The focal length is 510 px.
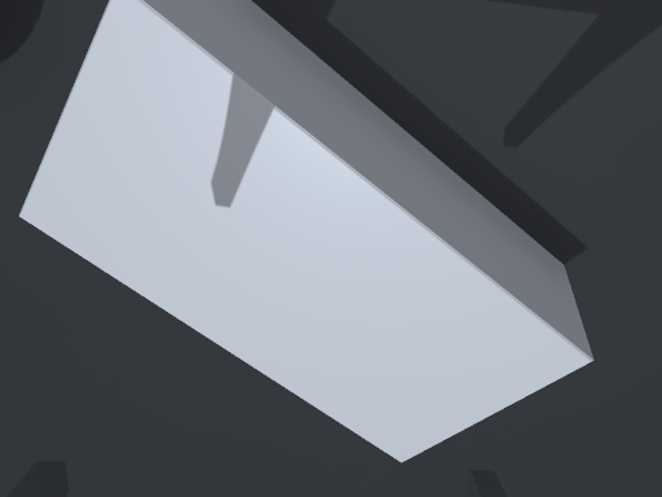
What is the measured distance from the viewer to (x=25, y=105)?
0.26m

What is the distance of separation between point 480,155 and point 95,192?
164mm

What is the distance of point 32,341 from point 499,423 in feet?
1.09

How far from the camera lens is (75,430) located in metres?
0.43

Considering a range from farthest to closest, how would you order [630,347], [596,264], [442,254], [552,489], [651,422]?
[552,489], [651,422], [630,347], [596,264], [442,254]

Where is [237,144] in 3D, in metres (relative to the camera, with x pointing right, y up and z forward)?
(-0.032, 0.036, 0.176)

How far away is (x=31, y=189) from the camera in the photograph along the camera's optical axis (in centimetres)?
20.4

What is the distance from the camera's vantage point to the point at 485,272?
0.19 m

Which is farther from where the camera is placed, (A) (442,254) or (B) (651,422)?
(B) (651,422)

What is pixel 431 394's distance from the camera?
23.0 cm

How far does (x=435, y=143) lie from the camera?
23.1 centimetres

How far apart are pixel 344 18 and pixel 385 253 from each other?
9.8 centimetres

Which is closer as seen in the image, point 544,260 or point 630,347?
point 544,260

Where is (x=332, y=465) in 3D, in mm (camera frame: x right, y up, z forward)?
(1, -167, 392)

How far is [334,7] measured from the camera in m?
0.21

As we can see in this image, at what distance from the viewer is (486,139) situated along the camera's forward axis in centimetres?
22.6

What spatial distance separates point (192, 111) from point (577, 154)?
163 mm
